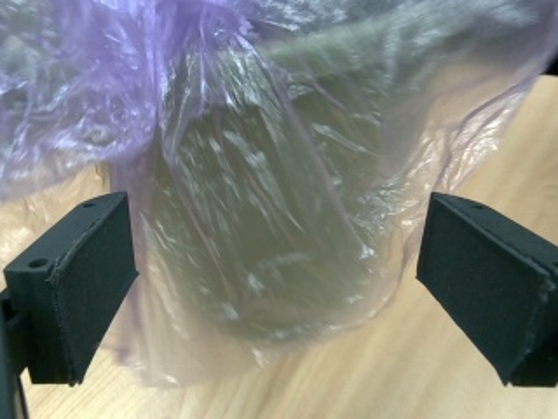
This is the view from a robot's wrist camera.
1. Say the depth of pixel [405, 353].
approx. 245 millimetres
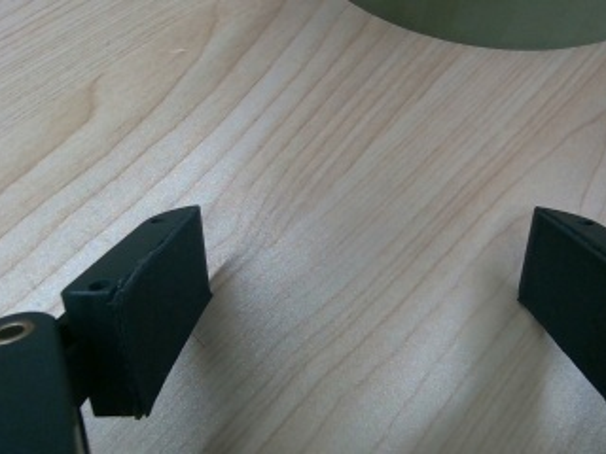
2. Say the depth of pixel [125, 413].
approx. 70 millimetres
